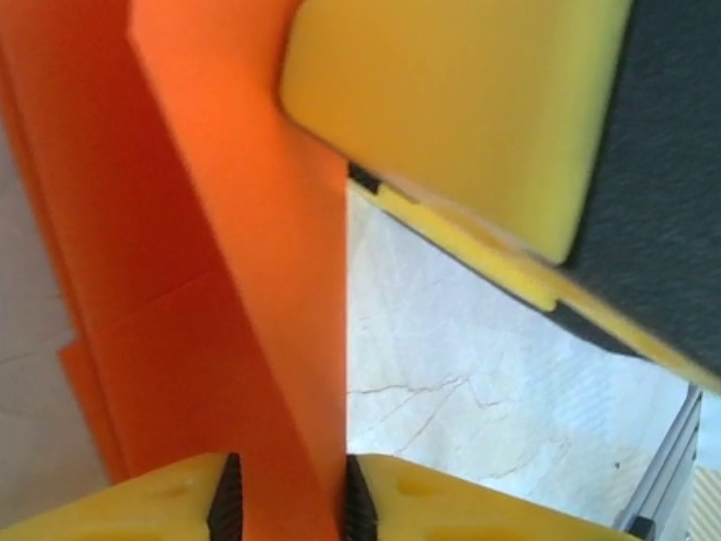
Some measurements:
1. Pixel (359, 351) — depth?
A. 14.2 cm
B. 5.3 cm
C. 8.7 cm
A
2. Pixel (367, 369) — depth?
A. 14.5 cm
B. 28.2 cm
A
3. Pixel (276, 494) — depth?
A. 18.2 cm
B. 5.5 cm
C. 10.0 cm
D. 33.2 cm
C
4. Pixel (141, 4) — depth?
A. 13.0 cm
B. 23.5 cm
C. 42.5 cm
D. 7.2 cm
D
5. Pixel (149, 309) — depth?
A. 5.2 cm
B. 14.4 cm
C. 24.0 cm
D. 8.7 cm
D
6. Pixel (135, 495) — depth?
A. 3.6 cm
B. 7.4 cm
B
